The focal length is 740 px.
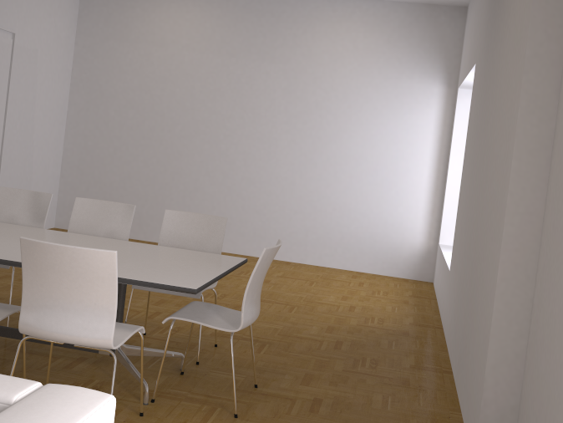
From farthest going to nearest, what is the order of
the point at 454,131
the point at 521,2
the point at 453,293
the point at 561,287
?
the point at 454,131
the point at 453,293
the point at 521,2
the point at 561,287

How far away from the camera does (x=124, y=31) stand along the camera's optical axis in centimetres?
994

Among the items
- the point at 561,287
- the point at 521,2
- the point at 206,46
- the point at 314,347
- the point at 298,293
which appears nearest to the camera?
the point at 561,287

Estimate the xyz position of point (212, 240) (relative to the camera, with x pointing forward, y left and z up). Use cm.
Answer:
(534, 49, -20)

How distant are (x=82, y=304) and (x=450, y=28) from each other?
7.09 metres

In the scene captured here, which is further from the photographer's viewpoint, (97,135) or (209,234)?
(97,135)

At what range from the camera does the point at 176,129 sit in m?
9.91

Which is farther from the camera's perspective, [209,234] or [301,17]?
[301,17]

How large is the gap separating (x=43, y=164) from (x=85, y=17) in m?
2.11

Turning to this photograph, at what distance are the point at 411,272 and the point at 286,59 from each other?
3.19 metres

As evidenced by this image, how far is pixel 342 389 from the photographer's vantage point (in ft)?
15.7

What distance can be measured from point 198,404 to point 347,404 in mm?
910

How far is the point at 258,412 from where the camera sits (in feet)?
13.8

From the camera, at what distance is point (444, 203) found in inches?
361

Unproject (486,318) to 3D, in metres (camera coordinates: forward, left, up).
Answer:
(3.95, -1.08, -0.56)

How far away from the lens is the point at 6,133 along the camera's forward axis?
870 centimetres

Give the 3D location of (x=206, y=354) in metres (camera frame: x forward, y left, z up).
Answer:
(5.18, 0.52, -0.98)

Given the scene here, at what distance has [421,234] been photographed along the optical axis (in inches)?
373

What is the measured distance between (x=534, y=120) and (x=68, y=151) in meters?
7.78

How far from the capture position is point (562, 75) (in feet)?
11.7

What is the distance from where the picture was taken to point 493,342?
12.3 ft

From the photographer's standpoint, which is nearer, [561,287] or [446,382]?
[561,287]

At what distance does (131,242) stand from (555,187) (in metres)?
2.77
